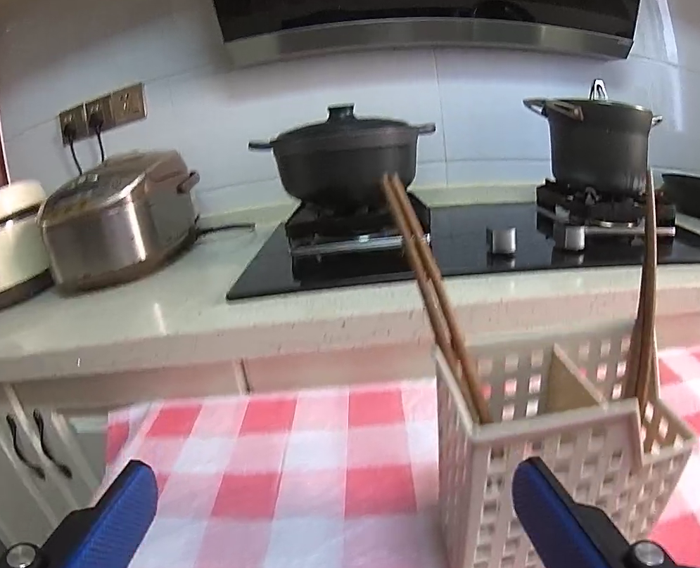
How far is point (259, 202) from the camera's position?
0.990 metres

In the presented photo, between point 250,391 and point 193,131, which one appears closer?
point 250,391

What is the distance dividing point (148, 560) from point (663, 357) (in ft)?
1.957

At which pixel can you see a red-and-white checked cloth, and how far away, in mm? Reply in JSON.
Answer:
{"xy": [309, 514], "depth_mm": 301}

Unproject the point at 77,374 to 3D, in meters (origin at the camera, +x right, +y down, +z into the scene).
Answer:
(-0.337, 0.102, 0.452)

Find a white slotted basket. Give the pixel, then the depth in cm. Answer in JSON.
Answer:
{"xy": [593, 460], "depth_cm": 17.1}

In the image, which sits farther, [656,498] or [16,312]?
[16,312]

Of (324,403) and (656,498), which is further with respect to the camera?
(324,403)

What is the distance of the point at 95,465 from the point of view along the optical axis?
533 mm

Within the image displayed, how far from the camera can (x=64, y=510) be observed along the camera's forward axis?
570mm

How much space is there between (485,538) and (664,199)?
71.2cm

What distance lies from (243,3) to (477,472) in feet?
2.840

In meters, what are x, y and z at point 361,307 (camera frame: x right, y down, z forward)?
(0.011, 0.024, 0.440)

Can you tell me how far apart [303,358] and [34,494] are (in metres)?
0.596

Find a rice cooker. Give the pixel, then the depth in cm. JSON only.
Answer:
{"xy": [119, 218], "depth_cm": 62.5}

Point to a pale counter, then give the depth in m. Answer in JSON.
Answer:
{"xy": [141, 324], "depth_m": 0.475}

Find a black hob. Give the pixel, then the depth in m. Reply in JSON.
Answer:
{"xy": [485, 254], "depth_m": 0.558}

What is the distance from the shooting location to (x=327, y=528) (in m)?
0.286

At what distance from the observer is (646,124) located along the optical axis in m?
0.578

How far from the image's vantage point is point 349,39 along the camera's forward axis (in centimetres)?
78.6

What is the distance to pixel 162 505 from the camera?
1.036 ft

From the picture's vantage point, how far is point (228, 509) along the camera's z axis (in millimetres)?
311
